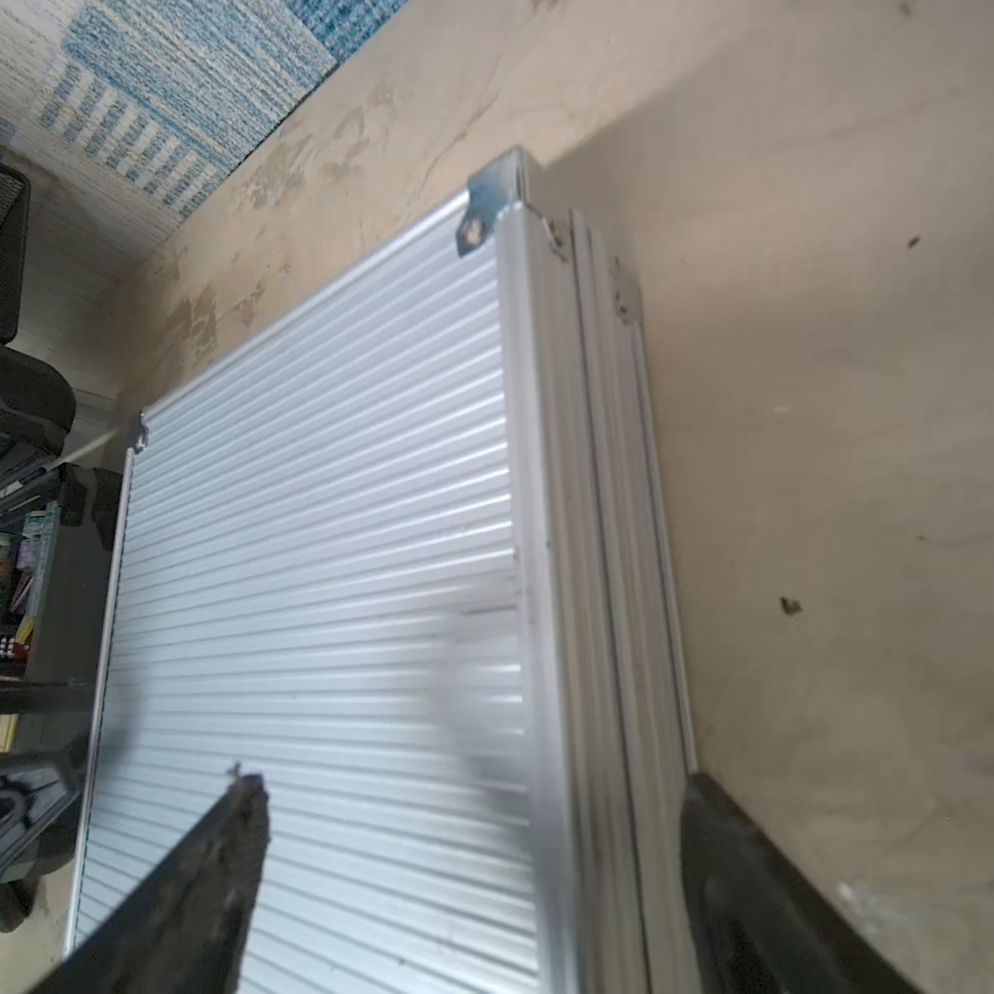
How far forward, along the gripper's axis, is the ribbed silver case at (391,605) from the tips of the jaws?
around 4.3 cm

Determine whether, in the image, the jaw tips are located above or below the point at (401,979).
above

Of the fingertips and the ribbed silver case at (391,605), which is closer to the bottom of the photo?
the fingertips

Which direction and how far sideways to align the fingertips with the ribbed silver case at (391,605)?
left: 2.0 cm

